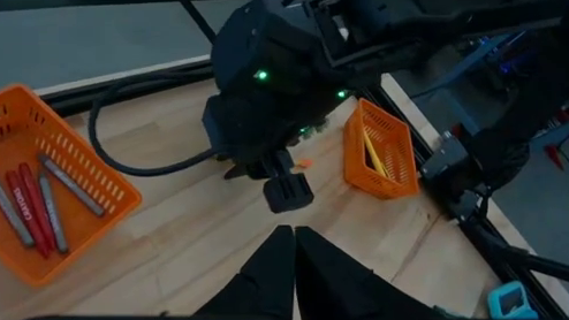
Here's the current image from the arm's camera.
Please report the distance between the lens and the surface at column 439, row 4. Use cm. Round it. about 30 cm
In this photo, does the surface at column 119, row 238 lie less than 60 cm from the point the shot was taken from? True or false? true
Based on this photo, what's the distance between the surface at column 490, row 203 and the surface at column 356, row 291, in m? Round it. about 0.87 m
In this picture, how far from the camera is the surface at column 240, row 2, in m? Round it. about 2.34 m
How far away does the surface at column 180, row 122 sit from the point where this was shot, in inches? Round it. about 19 in
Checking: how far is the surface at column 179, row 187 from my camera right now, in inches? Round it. about 17 in
